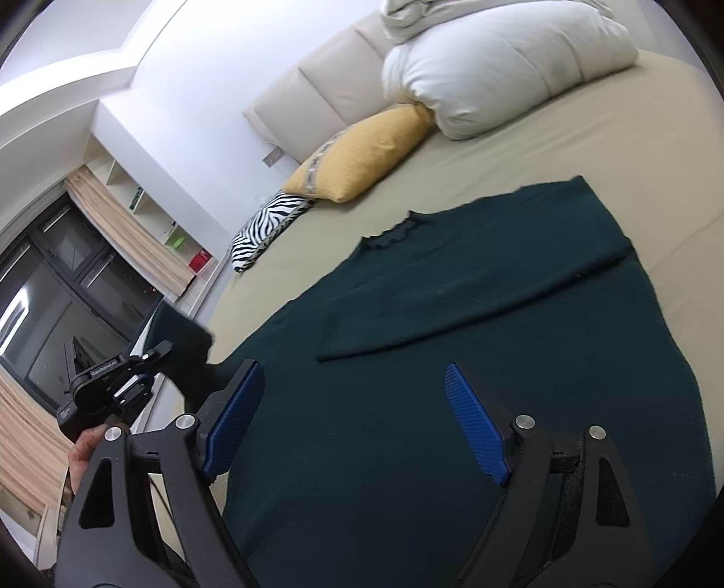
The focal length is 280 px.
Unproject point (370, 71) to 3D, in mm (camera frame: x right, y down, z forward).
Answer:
(84, -1317, 1293)

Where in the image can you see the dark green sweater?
(474, 362)

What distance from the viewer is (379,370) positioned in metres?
0.275

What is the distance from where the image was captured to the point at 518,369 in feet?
0.602

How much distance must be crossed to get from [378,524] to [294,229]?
799 mm

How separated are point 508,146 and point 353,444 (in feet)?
1.668

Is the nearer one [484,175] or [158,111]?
[484,175]

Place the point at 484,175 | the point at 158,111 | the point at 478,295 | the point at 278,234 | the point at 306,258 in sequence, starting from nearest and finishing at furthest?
the point at 478,295
the point at 484,175
the point at 306,258
the point at 278,234
the point at 158,111

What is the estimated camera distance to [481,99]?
15.65 inches

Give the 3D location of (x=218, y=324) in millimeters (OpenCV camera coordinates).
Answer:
(-393, 96, 730)

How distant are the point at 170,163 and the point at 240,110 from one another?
76.3 cm

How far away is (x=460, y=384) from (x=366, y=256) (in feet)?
1.198

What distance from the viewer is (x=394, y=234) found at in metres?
0.433

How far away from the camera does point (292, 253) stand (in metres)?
0.694

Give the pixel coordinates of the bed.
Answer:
[610, 136]

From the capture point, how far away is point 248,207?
89.89 inches

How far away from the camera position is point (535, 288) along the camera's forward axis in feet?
0.694

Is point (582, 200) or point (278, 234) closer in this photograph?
point (582, 200)

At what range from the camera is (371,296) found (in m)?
0.360
